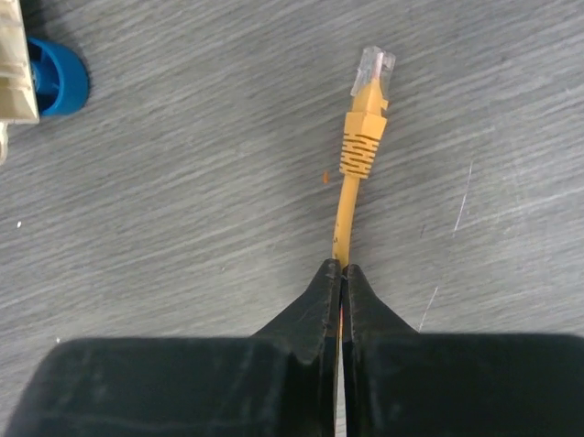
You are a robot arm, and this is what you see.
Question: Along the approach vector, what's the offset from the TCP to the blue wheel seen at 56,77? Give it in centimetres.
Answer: The blue wheel seen at 56,77: 5 centimetres.

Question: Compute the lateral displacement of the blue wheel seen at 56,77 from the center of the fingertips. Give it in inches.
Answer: 4 inches left, more or less.

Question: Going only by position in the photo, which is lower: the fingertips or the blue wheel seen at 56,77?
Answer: The fingertips are lower in the photo.

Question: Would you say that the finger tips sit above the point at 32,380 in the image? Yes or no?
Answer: Yes.

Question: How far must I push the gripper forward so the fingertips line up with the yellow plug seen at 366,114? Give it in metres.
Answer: 0.03 metres from the fingertips.

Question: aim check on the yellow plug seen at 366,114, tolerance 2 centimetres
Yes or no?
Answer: No.

